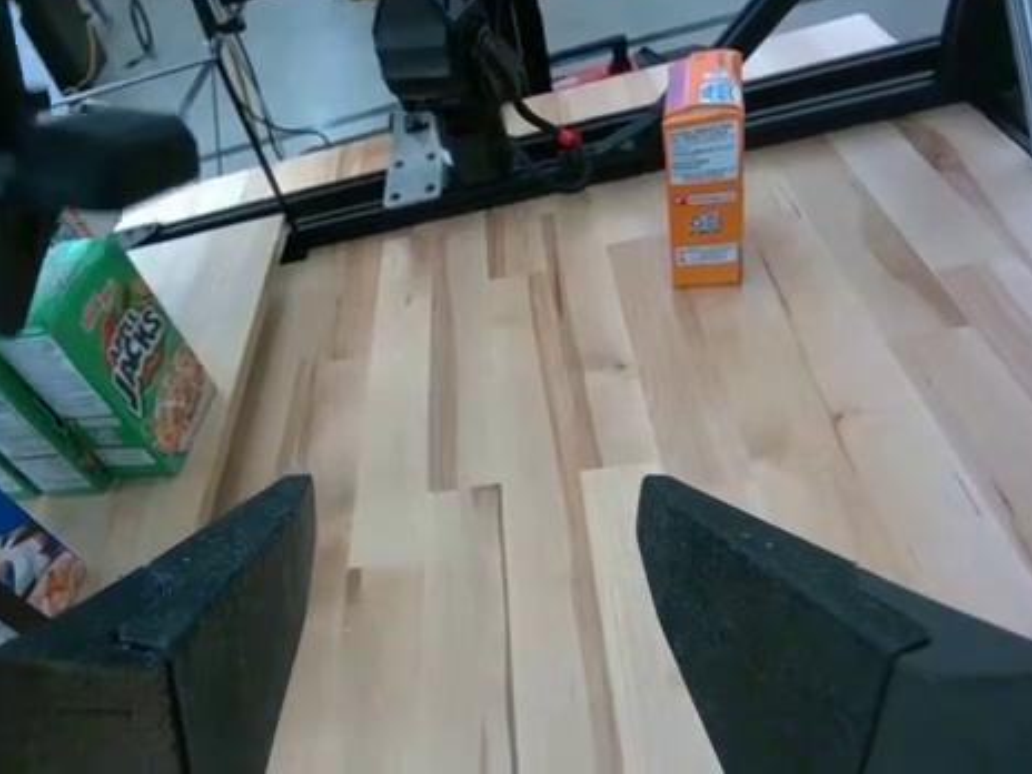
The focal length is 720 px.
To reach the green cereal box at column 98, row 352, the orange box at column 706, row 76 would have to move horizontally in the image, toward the left.
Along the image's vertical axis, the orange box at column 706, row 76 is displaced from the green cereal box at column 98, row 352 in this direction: up.
